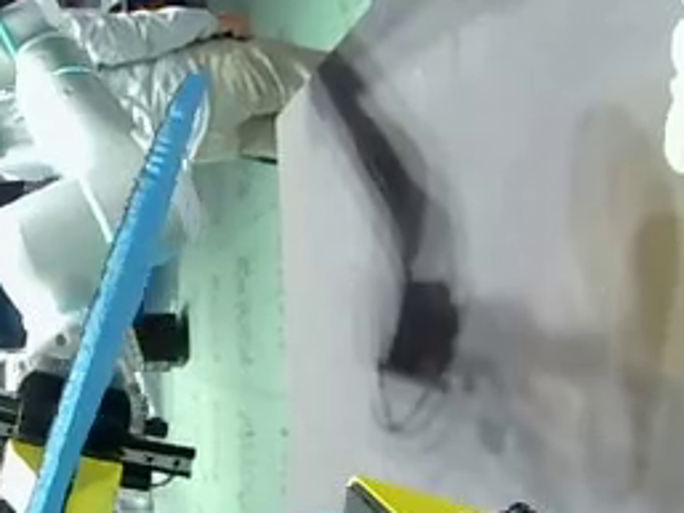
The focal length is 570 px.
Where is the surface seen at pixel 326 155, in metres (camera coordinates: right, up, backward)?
(-0.019, 0.139, -0.774)

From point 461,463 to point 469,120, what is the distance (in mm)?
299

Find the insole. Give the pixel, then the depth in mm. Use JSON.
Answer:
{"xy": [94, 368], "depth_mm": 152}

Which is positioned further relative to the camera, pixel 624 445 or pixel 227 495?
pixel 227 495

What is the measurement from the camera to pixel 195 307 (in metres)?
4.695

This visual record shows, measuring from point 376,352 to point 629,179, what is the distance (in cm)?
37.7

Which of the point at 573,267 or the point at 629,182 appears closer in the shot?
the point at 629,182

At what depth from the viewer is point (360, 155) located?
26.82 inches

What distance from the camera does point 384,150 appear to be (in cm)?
62.7

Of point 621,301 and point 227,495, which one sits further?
point 227,495

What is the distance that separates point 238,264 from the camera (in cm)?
379.9

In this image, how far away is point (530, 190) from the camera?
1.374 feet

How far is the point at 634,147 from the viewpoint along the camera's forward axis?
0.323 metres

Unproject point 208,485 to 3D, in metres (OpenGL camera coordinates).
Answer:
(-1.018, -1.884, -4.271)

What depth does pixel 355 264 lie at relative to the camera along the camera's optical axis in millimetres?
696

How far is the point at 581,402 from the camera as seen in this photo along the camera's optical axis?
0.361 m

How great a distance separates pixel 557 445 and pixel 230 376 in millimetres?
3702

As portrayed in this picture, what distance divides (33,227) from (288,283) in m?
0.537
